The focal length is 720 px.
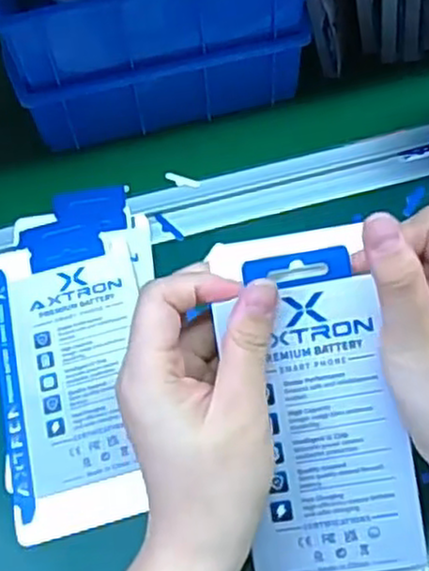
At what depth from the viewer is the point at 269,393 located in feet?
1.067

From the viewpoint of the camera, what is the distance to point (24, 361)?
0.424 metres

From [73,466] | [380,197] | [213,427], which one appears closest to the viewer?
[213,427]

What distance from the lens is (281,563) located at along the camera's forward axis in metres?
0.340

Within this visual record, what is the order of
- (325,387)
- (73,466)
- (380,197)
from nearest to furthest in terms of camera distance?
(325,387) → (73,466) → (380,197)

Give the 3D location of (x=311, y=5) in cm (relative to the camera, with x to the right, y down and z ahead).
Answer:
(6.5, -18.8, 46.7)

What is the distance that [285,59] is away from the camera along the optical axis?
0.476m

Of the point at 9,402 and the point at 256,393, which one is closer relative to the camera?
the point at 256,393

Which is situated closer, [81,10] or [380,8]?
[81,10]

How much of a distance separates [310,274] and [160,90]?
0.695 feet

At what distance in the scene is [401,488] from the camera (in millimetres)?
332

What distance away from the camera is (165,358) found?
300 millimetres

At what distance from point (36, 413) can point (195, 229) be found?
0.150 metres

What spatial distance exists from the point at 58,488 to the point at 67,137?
9.06 inches

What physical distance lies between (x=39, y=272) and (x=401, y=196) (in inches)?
9.35

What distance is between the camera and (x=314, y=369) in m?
0.324

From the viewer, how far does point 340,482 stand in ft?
1.089

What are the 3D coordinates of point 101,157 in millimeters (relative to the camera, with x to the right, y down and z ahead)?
(-80, -91, 502)

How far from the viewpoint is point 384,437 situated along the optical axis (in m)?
0.328

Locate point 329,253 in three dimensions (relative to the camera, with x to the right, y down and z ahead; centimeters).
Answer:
(5.0, -1.4, 31.6)

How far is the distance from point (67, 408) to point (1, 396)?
0.040 m
